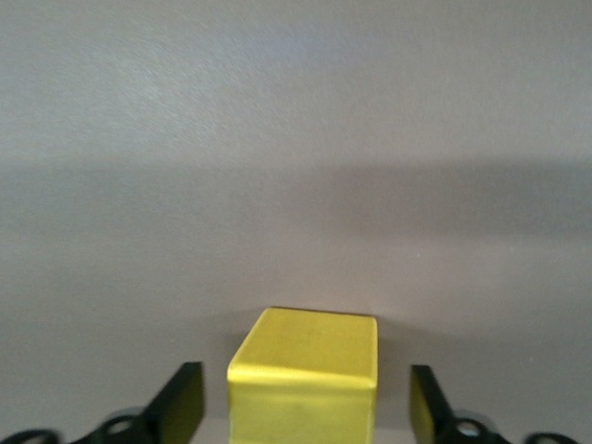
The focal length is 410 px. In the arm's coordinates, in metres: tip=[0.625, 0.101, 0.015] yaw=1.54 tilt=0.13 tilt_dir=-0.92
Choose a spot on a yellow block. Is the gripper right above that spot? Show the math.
Yellow block: pixel (305, 398)
Going straight down, the gripper lands at: (310, 379)
Error right in the picture ≈ 0.005 m
Error up in the picture ≈ 0.014 m (as if seen from straight overhead; perspective puts the point's pixel below the landing spot)
Picture right, in the arm's axes = (cos(yaw), sin(yaw)) = (cos(1.54), sin(1.54)) = (0.031, 1.000)
Picture up, in the arm's axes = (-sin(yaw), cos(yaw)) = (-1.000, 0.031)
Move = error right * picture right + error up * picture up = 0.005 * (0.031, 1.000) + 0.014 * (-1.000, 0.031) = (-0.014, 0.005) m
Goal = tip + move = (0.625, 0.101) + (-0.014, 0.005) = (0.611, 0.106) m
Length of the move = sqrt((-0.014)^2 + 0.005^2) = 0.015 m
Lined up (within 0.02 m)? 0.015 < 0.02, so yes
